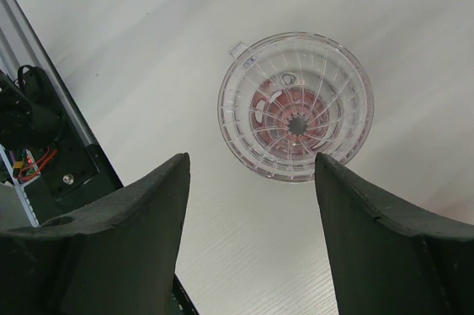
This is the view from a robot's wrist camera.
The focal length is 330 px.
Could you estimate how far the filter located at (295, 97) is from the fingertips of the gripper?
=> Approx. 14.1 cm
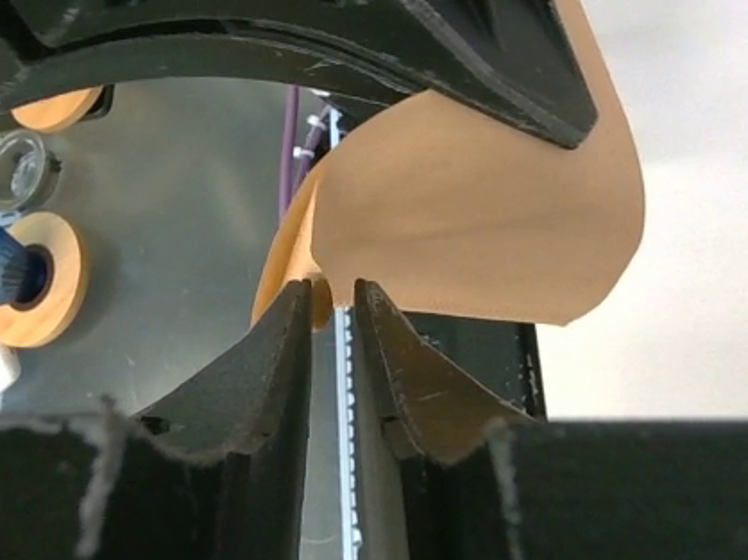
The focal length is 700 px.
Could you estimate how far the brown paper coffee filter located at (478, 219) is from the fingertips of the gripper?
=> Approx. 3.7 cm
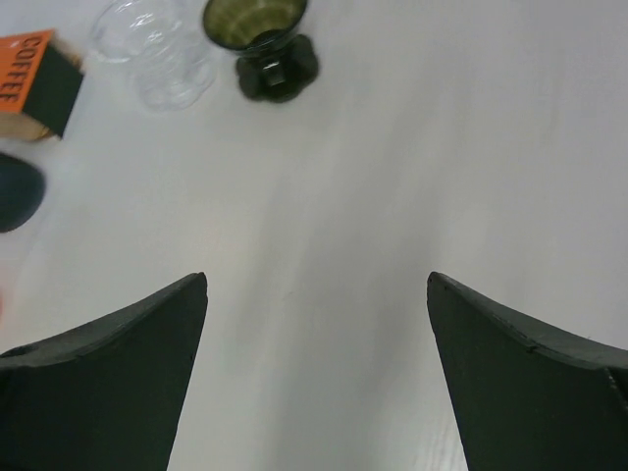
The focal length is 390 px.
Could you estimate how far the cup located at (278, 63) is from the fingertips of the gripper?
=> Approx. 28.2 cm
